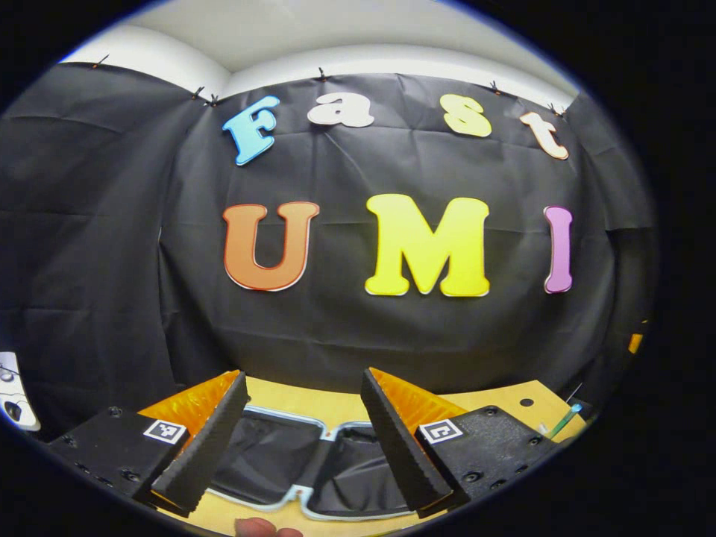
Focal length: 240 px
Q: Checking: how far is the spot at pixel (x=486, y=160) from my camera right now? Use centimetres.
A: About 59.0 cm.
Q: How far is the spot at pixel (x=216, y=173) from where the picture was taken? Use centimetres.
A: It's about 64.9 cm away.
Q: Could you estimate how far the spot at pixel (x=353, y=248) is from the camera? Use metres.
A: 0.602 m from the camera.
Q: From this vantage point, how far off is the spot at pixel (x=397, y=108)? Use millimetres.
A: 624 mm, roughly.
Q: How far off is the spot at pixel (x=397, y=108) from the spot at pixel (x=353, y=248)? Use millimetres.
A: About 582 mm apart.
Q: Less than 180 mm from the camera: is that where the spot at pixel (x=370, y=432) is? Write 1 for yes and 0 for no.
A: 0
